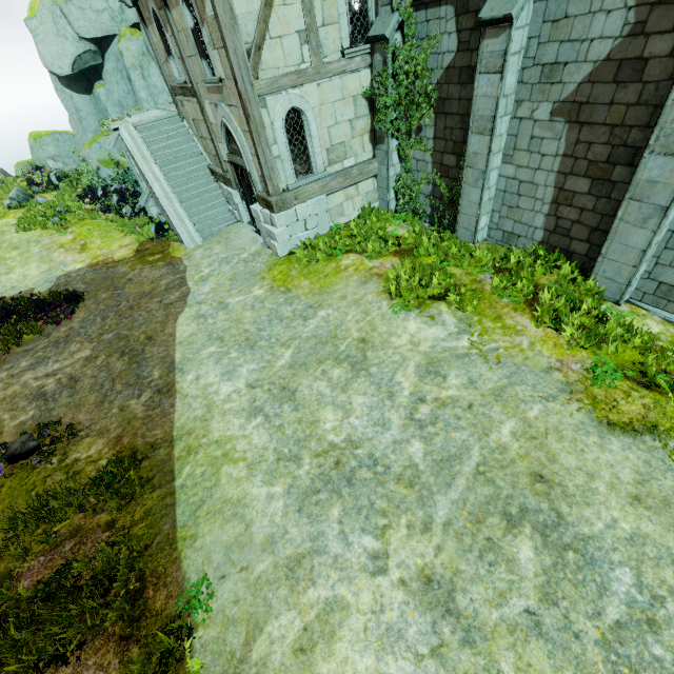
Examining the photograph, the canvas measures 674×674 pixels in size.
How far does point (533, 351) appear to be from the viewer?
634 cm

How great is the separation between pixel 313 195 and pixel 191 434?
25.7 feet

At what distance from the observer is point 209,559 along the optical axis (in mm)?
4965

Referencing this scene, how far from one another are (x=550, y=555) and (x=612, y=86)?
785 centimetres

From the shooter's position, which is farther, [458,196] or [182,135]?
[182,135]

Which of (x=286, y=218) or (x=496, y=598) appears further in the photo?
(x=286, y=218)

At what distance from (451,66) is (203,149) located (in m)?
10.5

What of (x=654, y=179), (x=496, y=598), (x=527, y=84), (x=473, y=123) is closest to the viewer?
(x=496, y=598)

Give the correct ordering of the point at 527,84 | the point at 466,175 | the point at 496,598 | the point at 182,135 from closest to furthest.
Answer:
1. the point at 496,598
2. the point at 527,84
3. the point at 466,175
4. the point at 182,135

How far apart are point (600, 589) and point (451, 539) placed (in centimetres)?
160

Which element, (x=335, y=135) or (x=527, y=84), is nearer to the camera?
(x=527, y=84)

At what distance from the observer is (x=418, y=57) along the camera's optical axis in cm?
879

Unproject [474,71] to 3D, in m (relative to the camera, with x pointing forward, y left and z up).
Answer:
(8.02, -3.27, 6.33)

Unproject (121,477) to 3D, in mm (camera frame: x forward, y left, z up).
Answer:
(6137, 3922, -2560)

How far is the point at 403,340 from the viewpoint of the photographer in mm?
7332

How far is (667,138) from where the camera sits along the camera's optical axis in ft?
17.8

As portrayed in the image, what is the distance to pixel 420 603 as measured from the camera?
399cm

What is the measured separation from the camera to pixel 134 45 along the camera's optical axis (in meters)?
17.1

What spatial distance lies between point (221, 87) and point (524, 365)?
10.7 meters

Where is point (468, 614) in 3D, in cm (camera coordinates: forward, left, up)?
(381, -148, -314)

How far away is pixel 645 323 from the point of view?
6.58m

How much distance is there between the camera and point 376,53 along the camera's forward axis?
31.2 feet

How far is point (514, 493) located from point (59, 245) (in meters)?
19.0
